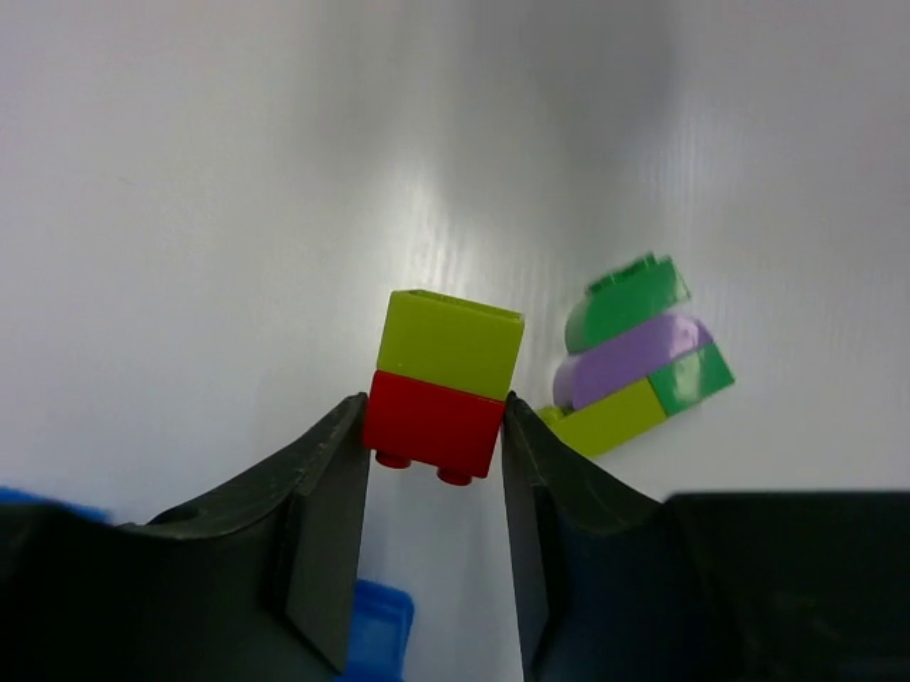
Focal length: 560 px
Which side of the purple brick seen at (592, 375), right or left in the camera view, faces away from the red lego seen at (424, 422)?
(A) left
(B) right
Answer: B
In the camera image, is it false that the purple brick seen at (592, 375) isn't on the green brick seen at (450, 341)'s left?
(A) no
(B) yes
Answer: A
Moving straight at a fixed speed, which of the purple brick seen at (592, 375) or the green brick seen at (450, 341) would take the camera more seconds to touch?
(A) the green brick
(B) the purple brick
Answer: B
Suppose the purple brick seen at (592, 375) and the red lego seen at (424, 422) were shifted, keeping their distances from the camera, so it looked straight through both. Which would be at the back, the red lego seen at (424, 422) or the purple brick seen at (592, 375)?
(A) the purple brick
(B) the red lego
Answer: A
